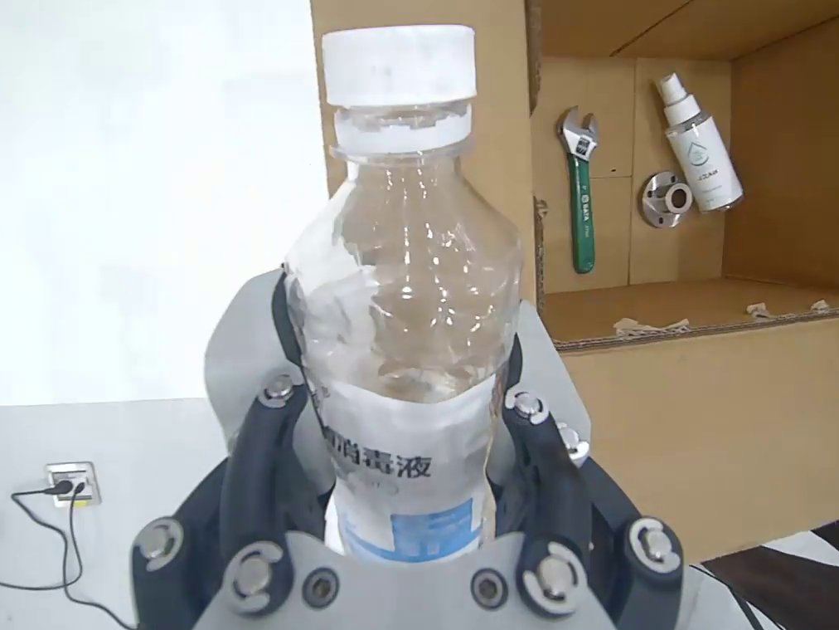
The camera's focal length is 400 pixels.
Operator: How long is it, the bottle at (694, 135)?
Robot: Roughly 13.7 cm at its longest.
